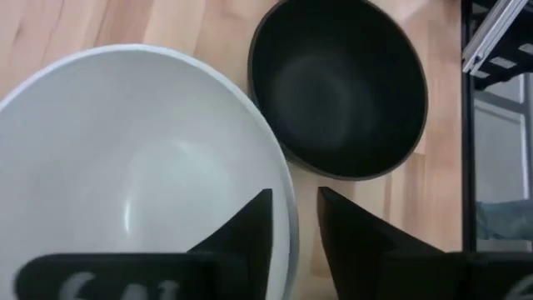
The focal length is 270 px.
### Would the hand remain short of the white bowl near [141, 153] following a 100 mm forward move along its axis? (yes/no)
No

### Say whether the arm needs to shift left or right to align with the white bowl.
Left

